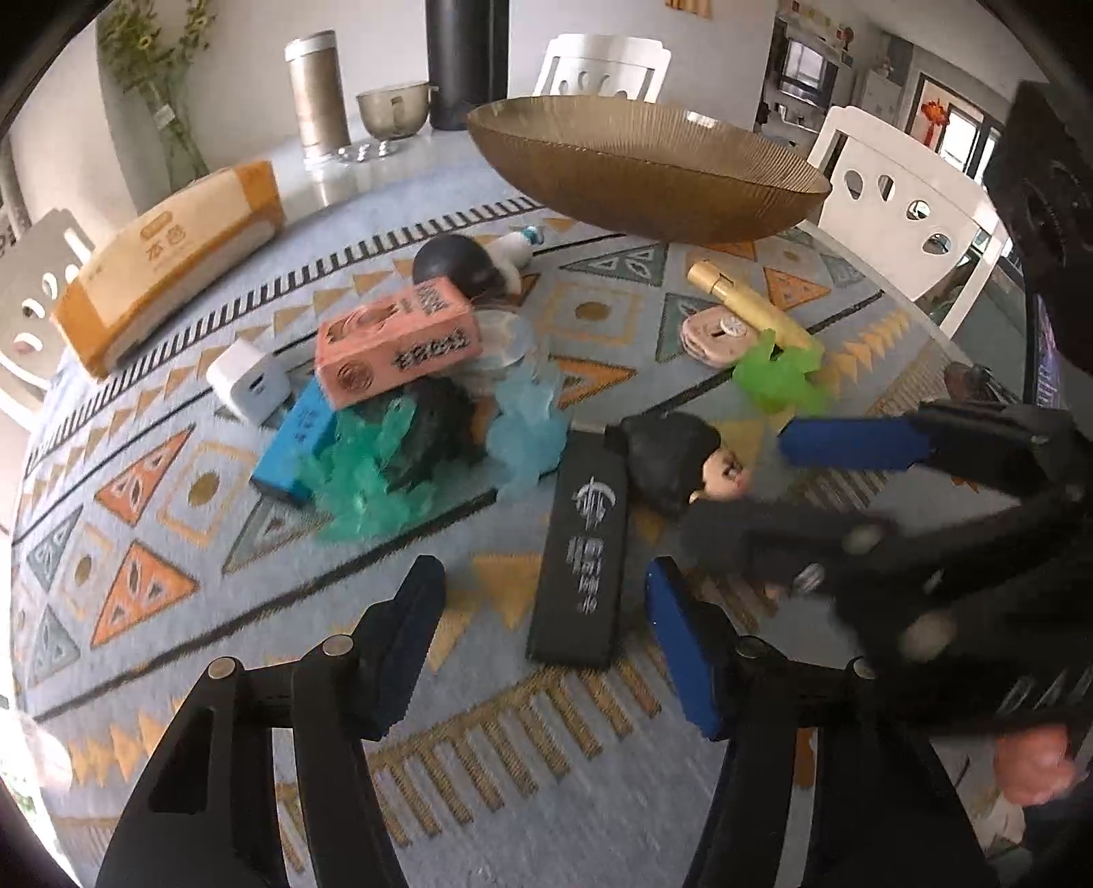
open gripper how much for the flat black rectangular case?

2.4 cm

